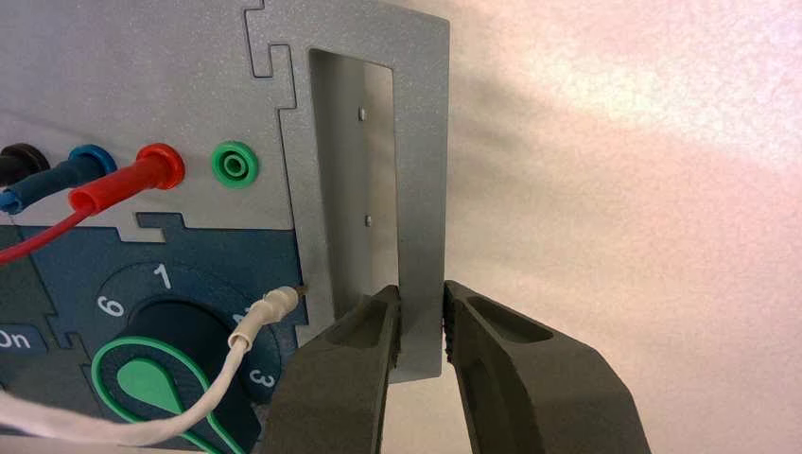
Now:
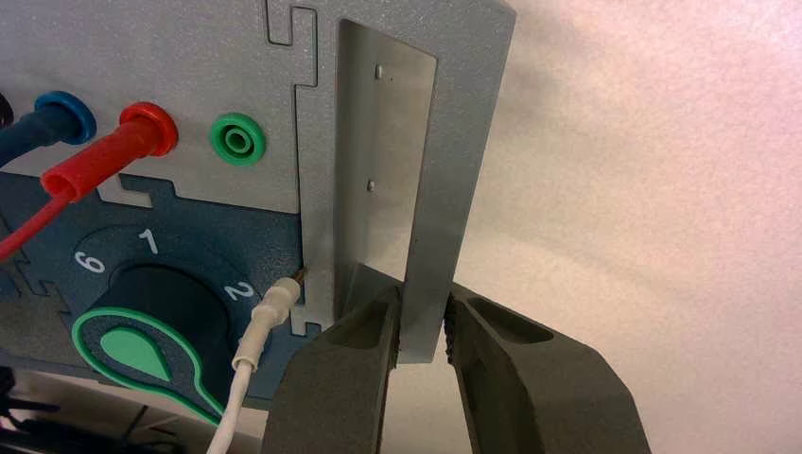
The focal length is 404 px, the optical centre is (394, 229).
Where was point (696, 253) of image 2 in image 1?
[645, 299]
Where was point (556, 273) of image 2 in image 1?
hidden
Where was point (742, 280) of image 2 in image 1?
[696, 322]
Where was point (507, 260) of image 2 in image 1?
hidden
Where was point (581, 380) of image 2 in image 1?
on the gripper
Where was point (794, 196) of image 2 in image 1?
[715, 239]
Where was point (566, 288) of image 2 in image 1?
hidden
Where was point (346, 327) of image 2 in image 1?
on the gripper
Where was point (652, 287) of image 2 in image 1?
[612, 335]
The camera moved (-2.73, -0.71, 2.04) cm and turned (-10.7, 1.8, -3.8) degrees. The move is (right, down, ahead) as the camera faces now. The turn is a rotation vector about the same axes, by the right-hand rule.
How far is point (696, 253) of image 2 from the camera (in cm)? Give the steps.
In image 1: (645, 299)
Lens distortion: small
Corrected for the turn = (645, 299) rotated by (10.7, -1.8, 3.8) degrees = (621, 238)
Disparity in x = 621 - 696 = -75 px
Pixels from centre = 621 - 394 = 227 px
Depth = (focal length × move right - pixels from centre × move ahead) / disparity = (404 × (-2.73) - 227 × 2.04) / (-75) = (-1102.92 - 463.08) / (-75) = -1566 / (-75) = 20.9 cm
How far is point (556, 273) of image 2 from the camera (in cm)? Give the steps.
In image 1: hidden, so can't triangulate
Depth by eye ≈ 22.3 cm
